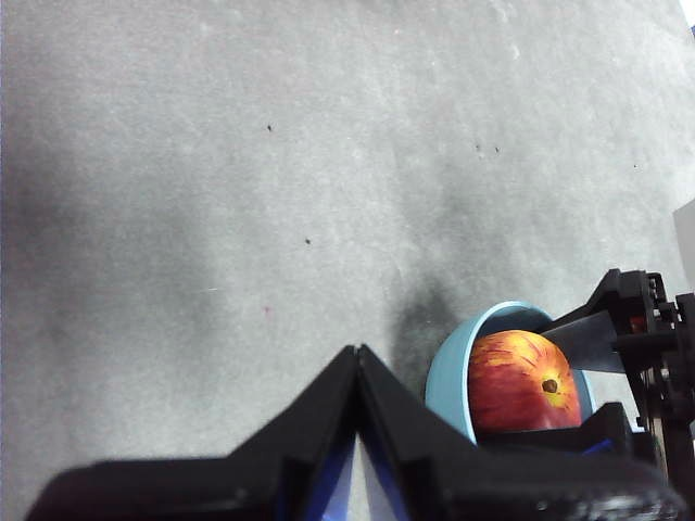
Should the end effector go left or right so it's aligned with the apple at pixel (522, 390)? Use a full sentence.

To bring the tool in line with the apple at pixel (522, 390), nudge it right.

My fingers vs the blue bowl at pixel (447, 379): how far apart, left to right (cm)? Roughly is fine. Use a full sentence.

Lining my fingers up with the blue bowl at pixel (447, 379) takes a sideways move of 5 centimeters to the right.

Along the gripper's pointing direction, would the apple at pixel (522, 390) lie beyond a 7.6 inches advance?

no

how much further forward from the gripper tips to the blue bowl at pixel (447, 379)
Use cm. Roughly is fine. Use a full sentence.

Ignoring sideways offset, the blue bowl at pixel (447, 379) is ahead of the fingertips along the gripper's pointing direction by 12 centimeters.

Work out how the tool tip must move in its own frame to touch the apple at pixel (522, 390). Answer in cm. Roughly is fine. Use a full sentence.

The TCP reaches the apple at pixel (522, 390) after a tool-frame translation of 9 centimeters to the right, 8 centimeters down and 11 centimeters forward.

